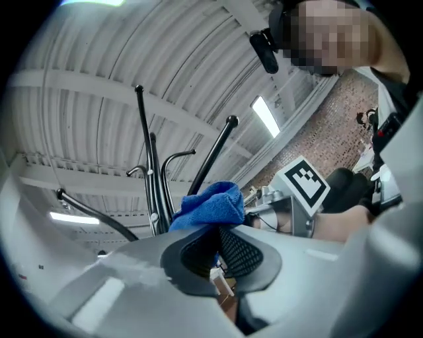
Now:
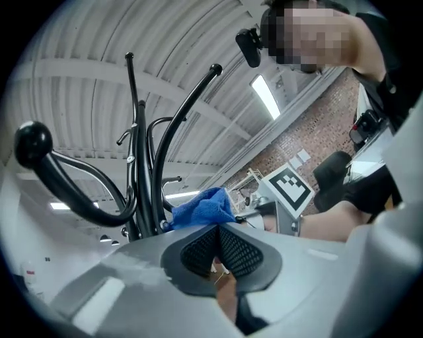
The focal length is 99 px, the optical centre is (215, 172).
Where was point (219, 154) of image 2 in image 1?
[221, 172]
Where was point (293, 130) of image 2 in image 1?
[293, 146]
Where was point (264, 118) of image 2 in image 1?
[264, 136]
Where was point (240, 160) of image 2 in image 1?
[243, 177]
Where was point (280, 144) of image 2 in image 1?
[281, 161]
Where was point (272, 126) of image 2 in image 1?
[272, 143]
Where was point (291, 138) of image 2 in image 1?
[292, 154]
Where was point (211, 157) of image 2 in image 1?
[214, 175]
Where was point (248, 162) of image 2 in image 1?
[250, 180]
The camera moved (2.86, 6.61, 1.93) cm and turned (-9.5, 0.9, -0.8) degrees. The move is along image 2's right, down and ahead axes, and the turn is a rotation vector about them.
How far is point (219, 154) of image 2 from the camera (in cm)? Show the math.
In image 1: (221, 172)
Lens distortion: small
With the camera's turn undone = (221, 172) rotated by (9.5, -0.9, 0.8) degrees = (220, 156)
Disparity in y = 156 - 154 = 2 px, too small to triangulate
Depth by eye ≈ 310.1 cm
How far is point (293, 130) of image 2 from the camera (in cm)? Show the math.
In image 1: (293, 146)
Lens distortion: too large to triangulate
Depth by eye ≈ 220.3 cm
